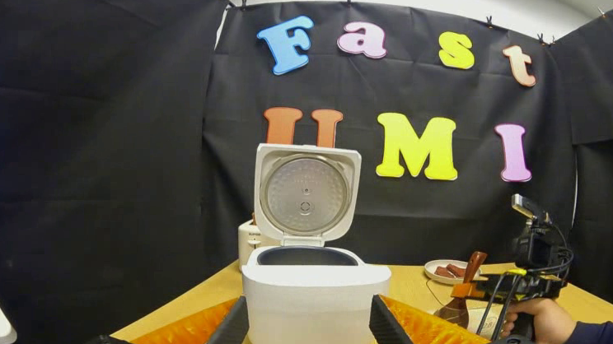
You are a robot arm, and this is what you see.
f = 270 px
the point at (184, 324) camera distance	9.8 cm
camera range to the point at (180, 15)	80.9 cm
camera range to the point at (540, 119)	87.9 cm
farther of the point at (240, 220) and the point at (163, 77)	The point at (240, 220)
